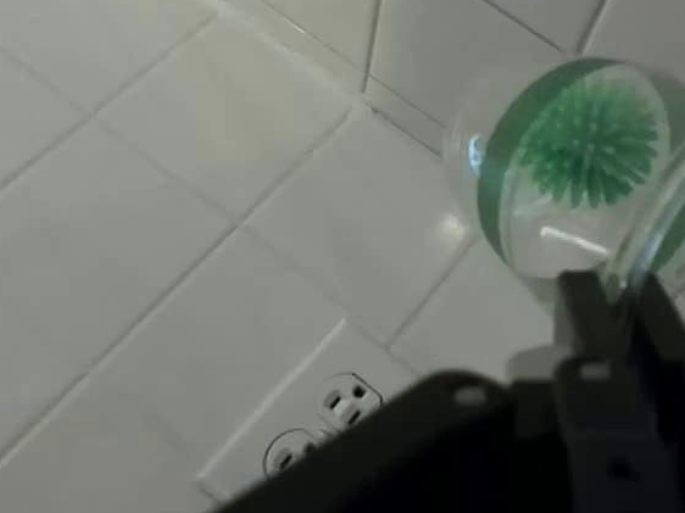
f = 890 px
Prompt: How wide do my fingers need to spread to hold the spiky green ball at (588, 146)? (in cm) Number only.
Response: 3.0

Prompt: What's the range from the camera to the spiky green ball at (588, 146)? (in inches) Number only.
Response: 7.7

